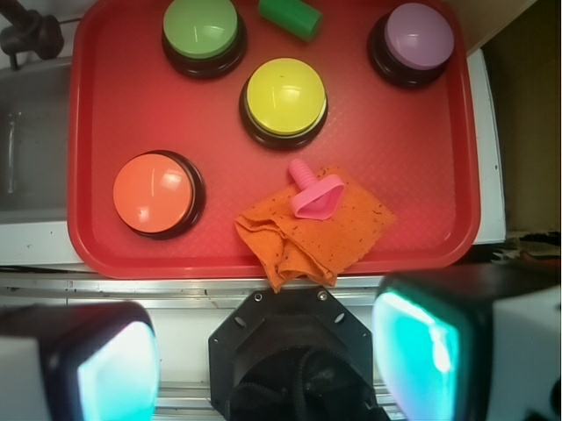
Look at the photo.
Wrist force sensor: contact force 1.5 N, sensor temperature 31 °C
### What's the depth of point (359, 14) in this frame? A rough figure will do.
30 cm, roughly.

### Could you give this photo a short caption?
Robot gripper above a busy red tray

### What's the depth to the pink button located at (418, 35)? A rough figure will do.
27 cm from the camera.

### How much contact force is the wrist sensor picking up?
The wrist sensor reads a contact force of 1.5 N.

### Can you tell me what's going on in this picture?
A robot's gripper is held over a red tray with four coloured push buttons, an orange cloth, a pink plastic bolt-like piece and a small green object, beside a sink.

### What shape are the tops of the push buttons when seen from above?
The tops of the buttons are round.

